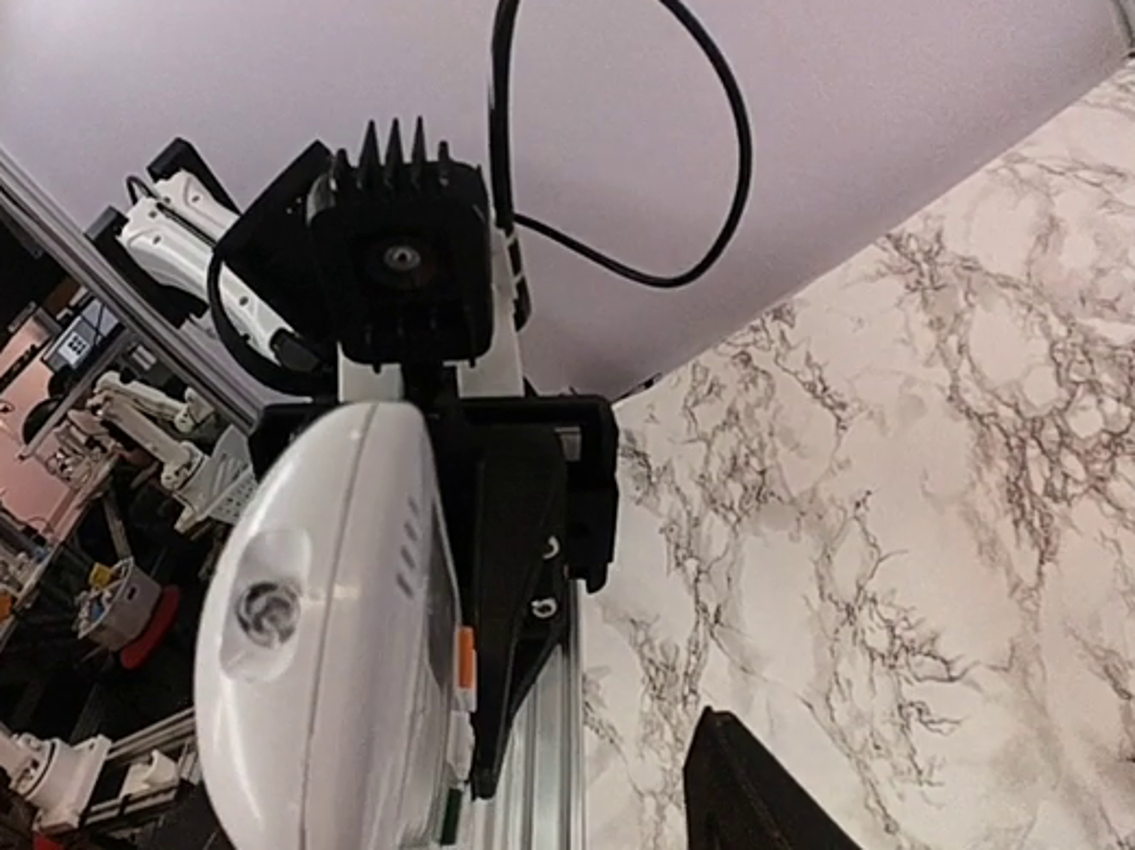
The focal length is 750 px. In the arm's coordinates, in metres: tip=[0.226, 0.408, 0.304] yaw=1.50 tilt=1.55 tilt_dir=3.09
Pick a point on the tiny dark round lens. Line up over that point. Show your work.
Tiny dark round lens: pixel (258, 613)
Going straight down, the gripper lands: below the picture
Error right in the picture ≈ 0.008 m
Error up in the picture ≈ -0.012 m, ignoring height (the point only appears above the landing spot because of the viewpoint)
Picture right, in the arm's axes = (cos(yaw), sin(yaw)) = (cos(1.50), sin(1.50)) = (0.071, 0.997)
Picture up, in the arm's axes = (-sin(yaw), cos(yaw)) = (-0.997, 0.071)
Move = error right * picture right + error up * picture up = 0.008 * (0.071, 0.997) + (-0.012) * (-0.997, 0.071) = (0.013, 0.007) m
Target = tip + move = (0.226, 0.408) + (0.013, 0.007) = (0.239, 0.415) m
Distance to move = sqrt(0.013^2 + 0.007^2) = 0.015 m
Lined up before moving (within 0.02 m)? 0.015 < 0.02, so yes
